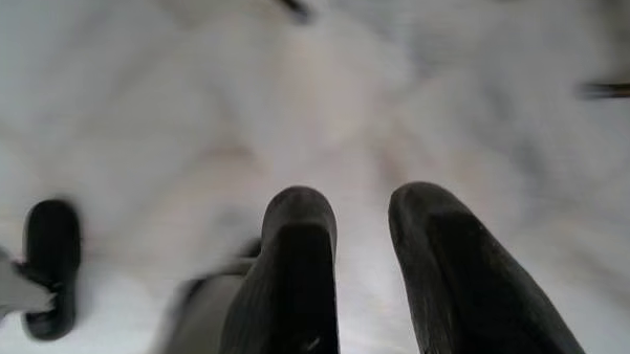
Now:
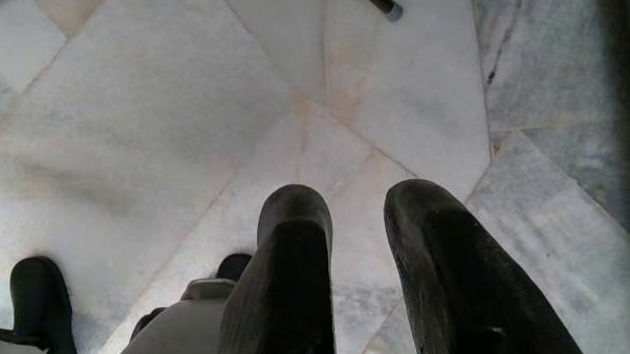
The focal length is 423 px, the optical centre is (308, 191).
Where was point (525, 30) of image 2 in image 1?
out of view
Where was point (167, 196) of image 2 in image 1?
hidden
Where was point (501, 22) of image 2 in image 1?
out of view
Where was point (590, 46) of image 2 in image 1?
out of view
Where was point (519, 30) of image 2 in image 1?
out of view
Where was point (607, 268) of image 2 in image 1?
out of view
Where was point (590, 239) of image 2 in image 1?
out of view
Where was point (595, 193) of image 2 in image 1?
out of view
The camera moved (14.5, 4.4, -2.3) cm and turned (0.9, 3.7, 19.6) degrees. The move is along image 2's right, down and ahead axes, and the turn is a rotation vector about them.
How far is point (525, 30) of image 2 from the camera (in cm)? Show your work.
Match in image 1: out of view, so can't triangulate
Depth by eye ≈ 69.9 cm
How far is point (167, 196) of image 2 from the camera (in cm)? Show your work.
Match in image 1: hidden, so can't triangulate
Depth by eye ≈ 62.9 cm
